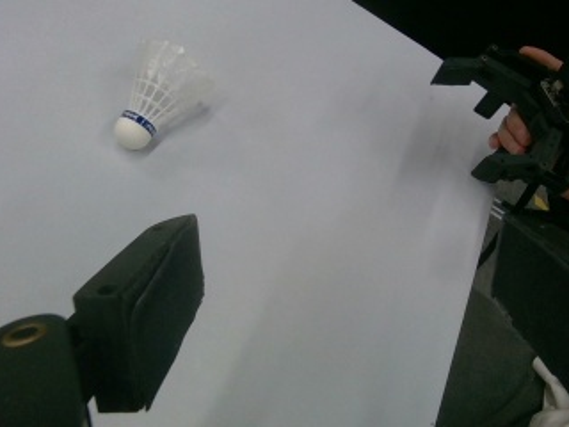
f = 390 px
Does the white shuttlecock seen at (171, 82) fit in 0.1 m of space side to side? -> Yep.
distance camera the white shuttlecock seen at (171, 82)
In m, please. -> Roughly 0.285 m.
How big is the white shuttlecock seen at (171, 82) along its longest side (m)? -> Roughly 0.069 m.
